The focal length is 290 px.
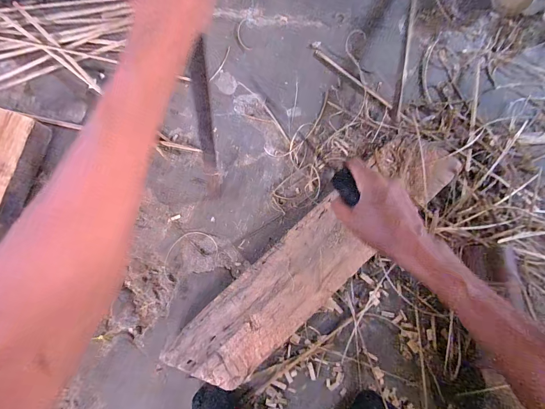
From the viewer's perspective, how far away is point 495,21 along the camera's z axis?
62.5 centimetres

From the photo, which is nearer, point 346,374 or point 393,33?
point 346,374

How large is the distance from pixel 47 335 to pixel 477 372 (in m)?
0.57

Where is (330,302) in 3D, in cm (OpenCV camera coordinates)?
(9.9, 16.6, 49.9)

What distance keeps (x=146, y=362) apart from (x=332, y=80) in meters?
0.61

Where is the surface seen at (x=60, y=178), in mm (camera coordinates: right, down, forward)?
(-134, -16, 185)

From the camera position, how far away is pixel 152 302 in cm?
51.5

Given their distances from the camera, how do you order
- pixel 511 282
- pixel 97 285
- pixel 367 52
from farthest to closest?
pixel 367 52, pixel 511 282, pixel 97 285

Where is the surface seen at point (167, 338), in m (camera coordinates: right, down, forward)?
(-0.175, 0.223, 0.488)

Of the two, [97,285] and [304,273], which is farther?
[304,273]

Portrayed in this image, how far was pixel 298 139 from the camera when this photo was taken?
55.9 centimetres

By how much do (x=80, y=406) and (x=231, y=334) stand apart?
288 millimetres

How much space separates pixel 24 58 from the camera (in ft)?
1.93

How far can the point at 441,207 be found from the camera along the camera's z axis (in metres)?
0.51

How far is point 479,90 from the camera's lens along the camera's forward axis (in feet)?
1.90

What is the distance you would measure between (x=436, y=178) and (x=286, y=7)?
460mm

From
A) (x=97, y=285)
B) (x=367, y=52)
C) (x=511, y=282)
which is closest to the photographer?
(x=97, y=285)

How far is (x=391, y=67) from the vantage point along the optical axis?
585mm

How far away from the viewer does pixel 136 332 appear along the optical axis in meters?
0.51

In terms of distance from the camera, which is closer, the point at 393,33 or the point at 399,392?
the point at 399,392

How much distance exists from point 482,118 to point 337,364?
521 mm

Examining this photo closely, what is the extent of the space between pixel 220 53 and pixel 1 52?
1.434 feet

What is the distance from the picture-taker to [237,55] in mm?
596
